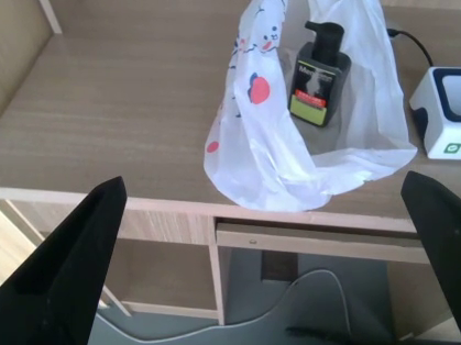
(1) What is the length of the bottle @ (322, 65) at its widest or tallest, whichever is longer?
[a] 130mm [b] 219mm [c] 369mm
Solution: a
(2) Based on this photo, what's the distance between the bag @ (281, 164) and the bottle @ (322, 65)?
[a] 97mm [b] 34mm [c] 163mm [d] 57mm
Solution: c
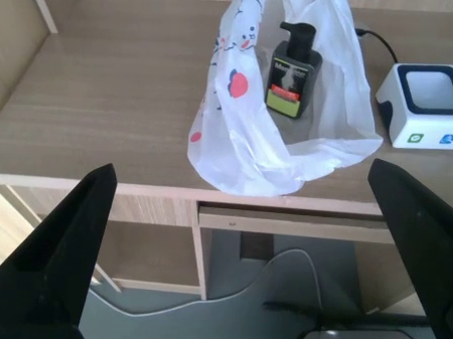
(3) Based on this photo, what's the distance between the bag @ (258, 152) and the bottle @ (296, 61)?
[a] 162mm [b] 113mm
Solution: a
